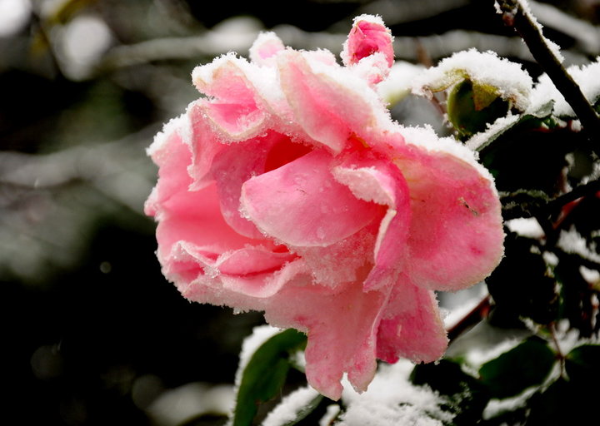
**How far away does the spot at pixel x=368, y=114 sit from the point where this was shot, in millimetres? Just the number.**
204

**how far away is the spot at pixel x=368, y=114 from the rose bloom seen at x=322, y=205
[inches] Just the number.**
1.0

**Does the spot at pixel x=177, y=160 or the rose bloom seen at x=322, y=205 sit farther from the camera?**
spot at pixel x=177, y=160

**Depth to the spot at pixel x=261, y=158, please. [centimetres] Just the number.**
22.8

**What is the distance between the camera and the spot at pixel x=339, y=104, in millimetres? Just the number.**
204

